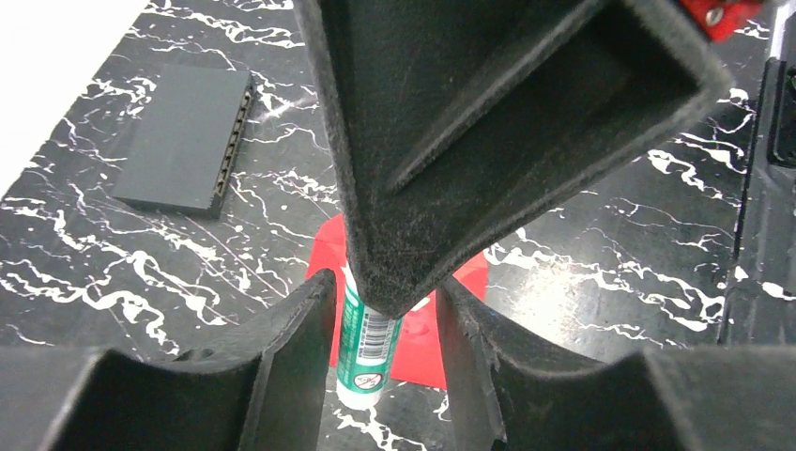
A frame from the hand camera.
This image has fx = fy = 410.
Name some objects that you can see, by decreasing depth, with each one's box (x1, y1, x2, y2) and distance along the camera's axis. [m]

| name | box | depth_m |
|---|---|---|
| dark gray box | [112, 66, 253, 218] | 0.403 |
| green glue stick | [336, 264, 402, 411] | 0.120 |

